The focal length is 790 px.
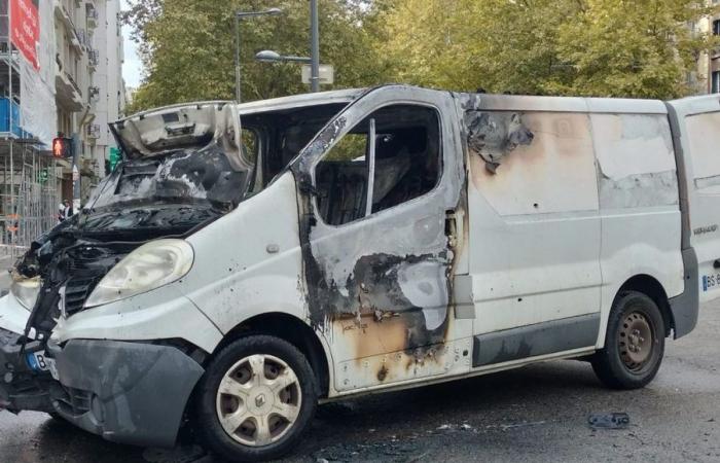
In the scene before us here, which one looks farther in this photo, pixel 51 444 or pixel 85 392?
pixel 51 444

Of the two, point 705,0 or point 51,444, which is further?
point 705,0

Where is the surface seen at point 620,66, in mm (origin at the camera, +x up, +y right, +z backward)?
(4845, 7652, -23047)

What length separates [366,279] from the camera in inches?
183

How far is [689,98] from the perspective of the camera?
6676mm

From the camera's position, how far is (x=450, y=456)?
4.54 m

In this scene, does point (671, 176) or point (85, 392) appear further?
point (671, 176)

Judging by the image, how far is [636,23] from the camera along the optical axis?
2347 centimetres

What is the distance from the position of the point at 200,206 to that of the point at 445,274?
1593 millimetres

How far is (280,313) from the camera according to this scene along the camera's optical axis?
4.34 m

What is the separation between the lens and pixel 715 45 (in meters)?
24.9

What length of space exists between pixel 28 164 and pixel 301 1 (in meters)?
12.4

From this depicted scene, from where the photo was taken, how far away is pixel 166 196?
5090mm

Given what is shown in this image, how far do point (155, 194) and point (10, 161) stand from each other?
17437 mm

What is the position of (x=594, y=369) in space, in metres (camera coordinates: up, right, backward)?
(-1.12, 1.89, -6.35)

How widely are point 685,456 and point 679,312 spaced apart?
206 centimetres

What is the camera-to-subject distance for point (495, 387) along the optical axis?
6270 mm

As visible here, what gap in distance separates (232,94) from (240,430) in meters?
26.3

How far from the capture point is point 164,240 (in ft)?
13.5

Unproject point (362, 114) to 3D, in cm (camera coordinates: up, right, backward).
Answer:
(70, 2, -474)

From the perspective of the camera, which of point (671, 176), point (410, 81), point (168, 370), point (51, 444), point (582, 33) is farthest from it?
point (410, 81)

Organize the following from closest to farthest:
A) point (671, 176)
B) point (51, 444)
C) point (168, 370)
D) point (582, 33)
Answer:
1. point (168, 370)
2. point (51, 444)
3. point (671, 176)
4. point (582, 33)

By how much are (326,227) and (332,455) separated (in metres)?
1.32
